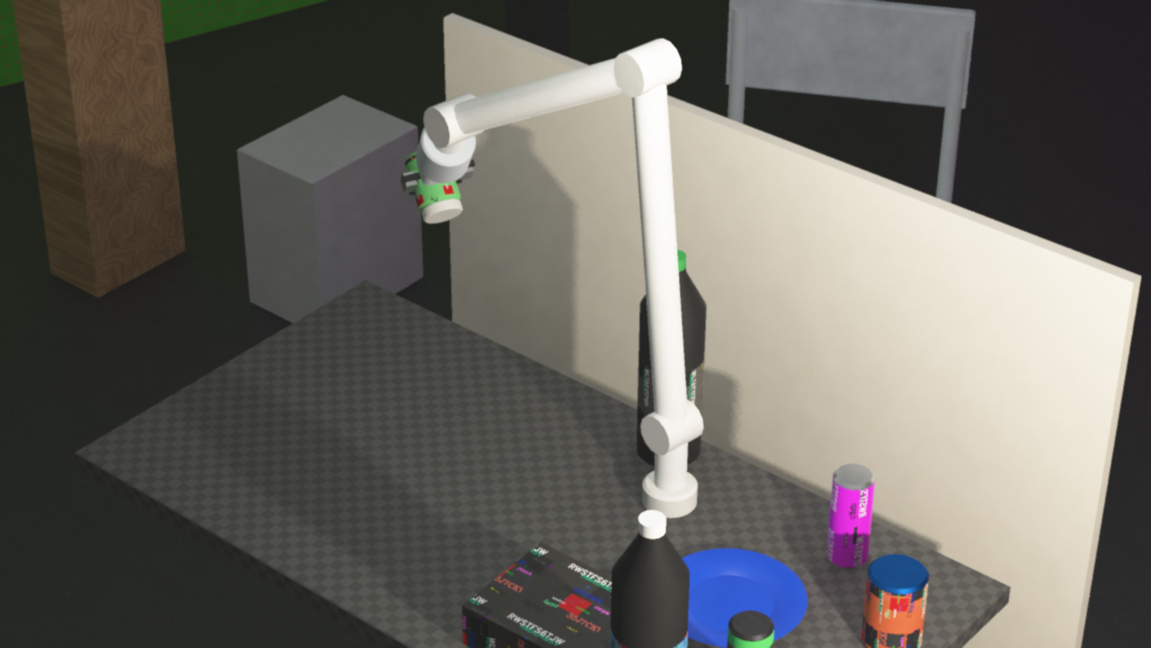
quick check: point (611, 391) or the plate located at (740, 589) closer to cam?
plate located at (740, 589)
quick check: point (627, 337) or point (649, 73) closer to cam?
point (649, 73)
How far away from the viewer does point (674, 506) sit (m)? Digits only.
3.07
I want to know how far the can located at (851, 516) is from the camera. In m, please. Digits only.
2.94
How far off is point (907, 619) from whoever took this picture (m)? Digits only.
2.82
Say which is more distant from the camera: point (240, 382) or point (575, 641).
point (240, 382)
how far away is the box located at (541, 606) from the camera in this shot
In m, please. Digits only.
2.84
